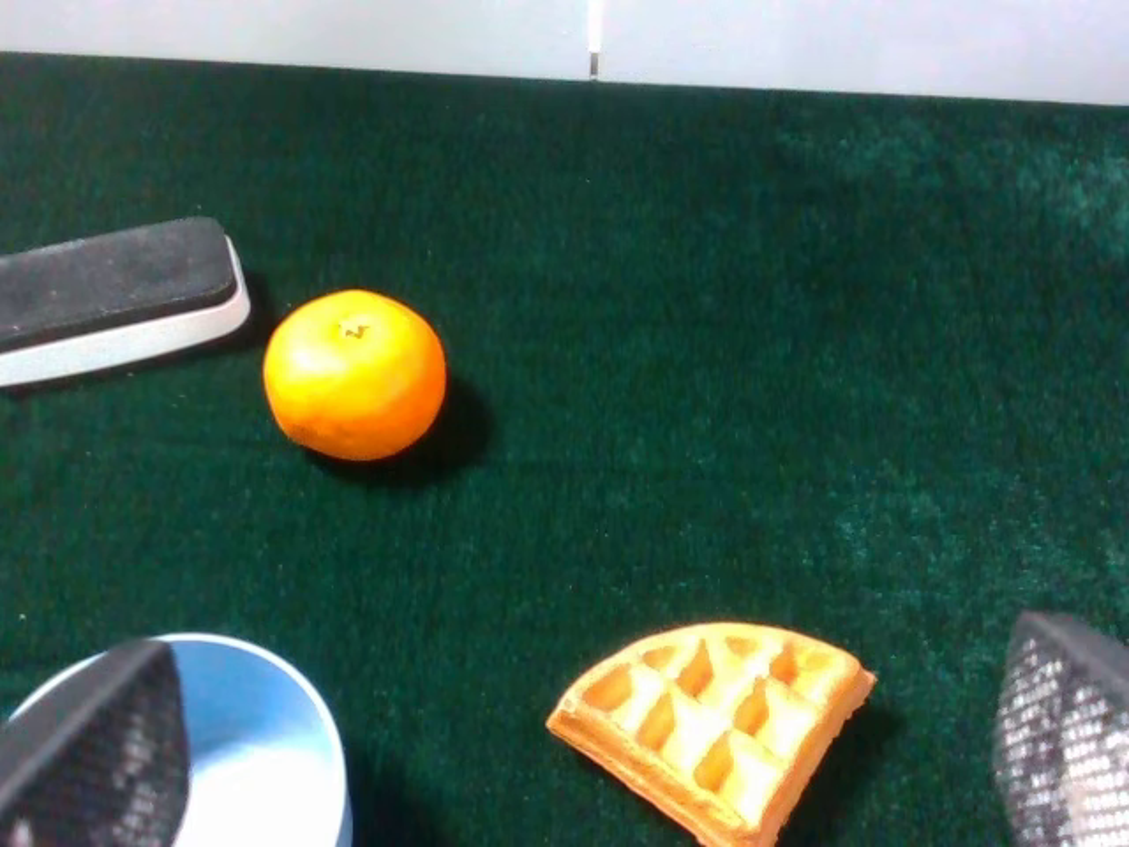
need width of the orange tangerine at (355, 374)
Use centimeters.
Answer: 7.4
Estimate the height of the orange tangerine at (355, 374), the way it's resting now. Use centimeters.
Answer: 5.5
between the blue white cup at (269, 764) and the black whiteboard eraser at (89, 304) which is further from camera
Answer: black whiteboard eraser
